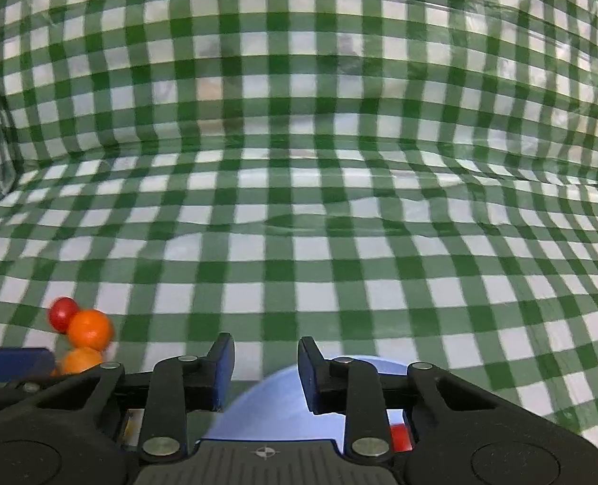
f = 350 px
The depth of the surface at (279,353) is 0.234 meters.
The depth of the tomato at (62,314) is 0.231 meters.
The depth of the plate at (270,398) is 0.195 meters.
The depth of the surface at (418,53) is 0.394 meters.
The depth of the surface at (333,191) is 0.367 meters.
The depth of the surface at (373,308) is 0.261 meters.
